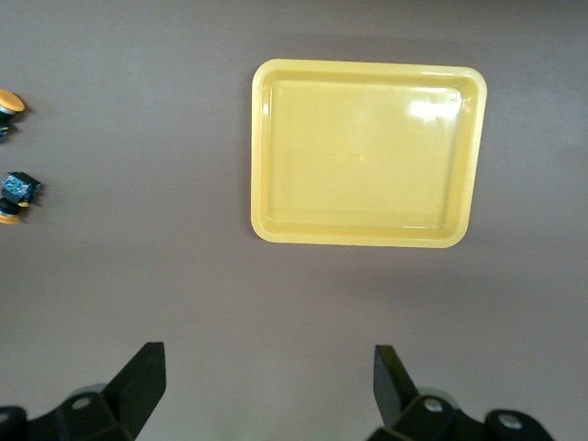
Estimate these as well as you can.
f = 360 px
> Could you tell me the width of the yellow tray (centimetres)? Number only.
33.8
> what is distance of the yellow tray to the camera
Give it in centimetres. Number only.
54.8
